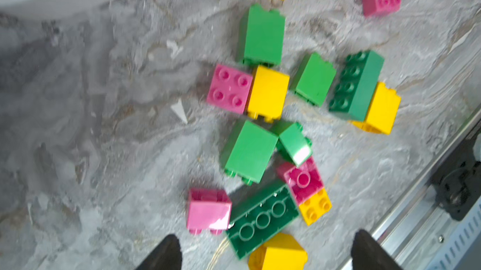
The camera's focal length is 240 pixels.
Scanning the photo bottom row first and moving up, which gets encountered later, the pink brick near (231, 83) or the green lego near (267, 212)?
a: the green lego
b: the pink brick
b
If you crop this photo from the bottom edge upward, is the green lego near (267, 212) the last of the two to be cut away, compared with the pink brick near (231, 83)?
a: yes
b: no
b
